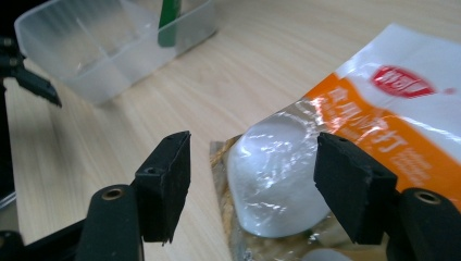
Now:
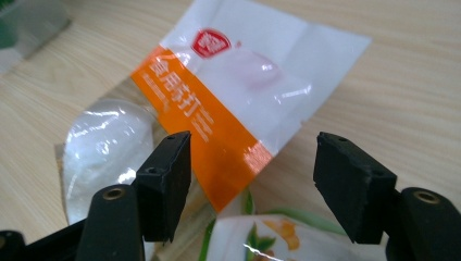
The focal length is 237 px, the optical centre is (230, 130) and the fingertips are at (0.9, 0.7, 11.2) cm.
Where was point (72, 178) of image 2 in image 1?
[245, 180]
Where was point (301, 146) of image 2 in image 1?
out of view
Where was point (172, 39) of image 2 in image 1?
[349, 70]
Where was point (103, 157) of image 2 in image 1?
[279, 167]
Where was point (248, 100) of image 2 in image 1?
out of view
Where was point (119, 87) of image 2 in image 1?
[294, 104]
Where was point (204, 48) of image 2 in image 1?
[388, 84]
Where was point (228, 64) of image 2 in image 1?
[438, 110]
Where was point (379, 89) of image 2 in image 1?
out of view
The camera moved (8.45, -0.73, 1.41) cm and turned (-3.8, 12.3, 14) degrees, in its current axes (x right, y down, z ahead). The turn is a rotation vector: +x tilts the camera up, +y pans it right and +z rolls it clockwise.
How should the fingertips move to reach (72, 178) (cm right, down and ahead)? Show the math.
Same point in image 1: (245, 180)
Lens distortion: small
With the camera's turn undone = (245, 180) rotated by (3.8, -12.3, -14) degrees = (204, 165)
Shift in x = 204 - 72 = 132 px
Pixels from centre = 204 - 230 = -26 px
Depth = (focal length * move right - pixels from centre * move ahead) / shift = (237 * 8.45 - (-26) * 1.41) / 132 = (2002.65 - (-36.66)) / 132 = 2039.31 / 132 = 15.4 cm
Right of the camera = (x - centre x) * depth / focal length = (72 - 230) * 15.4 / 237 = -10.3 cm
Down from the camera = (y - centre y) * depth / focal length = (178 - 130) * 15.4 / 237 = 3.1 cm
From the fingertips = (right, down, depth) - fingertips = (-10.3, 3.1, 15.4) - (0.9, 0.7, 11.2) = (-11.2, 2.4, 4.2) cm
Between the fingers? no
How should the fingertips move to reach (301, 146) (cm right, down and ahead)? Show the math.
Same point in image 1: out of view, so can't triangulate
Depth by eye: about 17.0 cm
Right of the camera = (x - centre x) * depth / focal length = (301 - 230) * 17.0 / 237 = 5.1 cm
Down from the camera = (y - centre y) * depth / focal length = (146 - 130) * 17.0 / 237 = 1.1 cm
From the fingertips = (right, down, depth) - fingertips = (5.1, 1.1, 17.0) - (0.9, 0.7, 11.2) = (4.2, 0.4, 5.8) cm
Between the fingers? no
